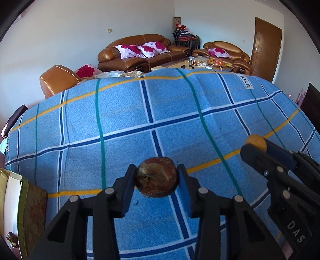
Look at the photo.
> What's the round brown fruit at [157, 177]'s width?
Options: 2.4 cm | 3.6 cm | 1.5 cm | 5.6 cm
3.6 cm
